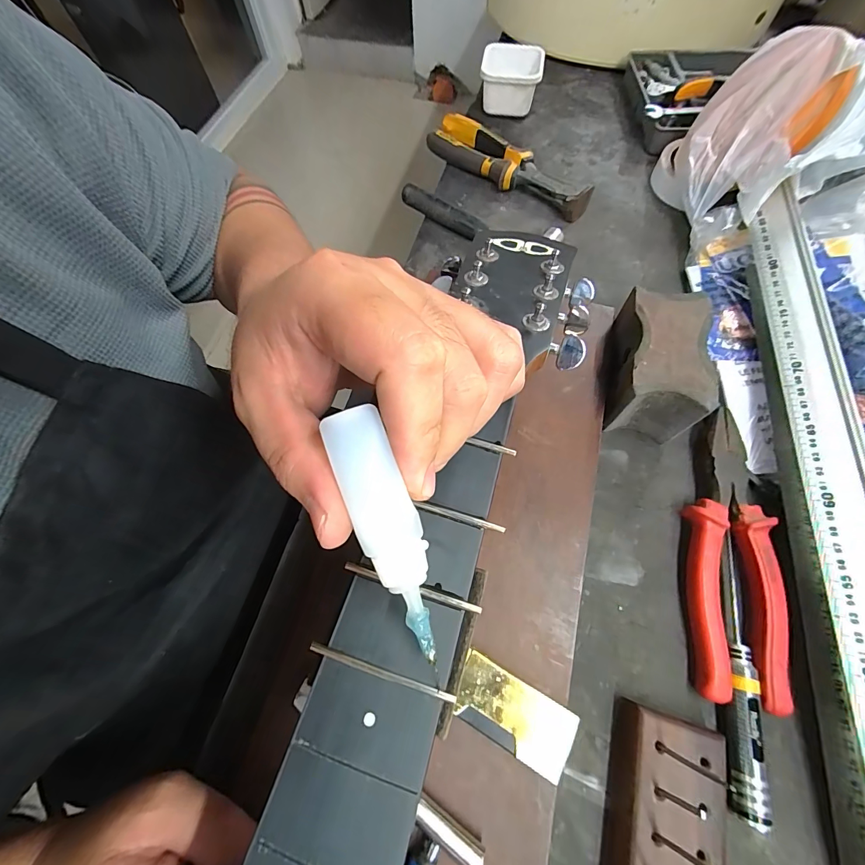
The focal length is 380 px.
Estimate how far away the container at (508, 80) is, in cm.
48.2
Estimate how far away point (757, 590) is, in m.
0.256
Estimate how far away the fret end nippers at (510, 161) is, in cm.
43.7
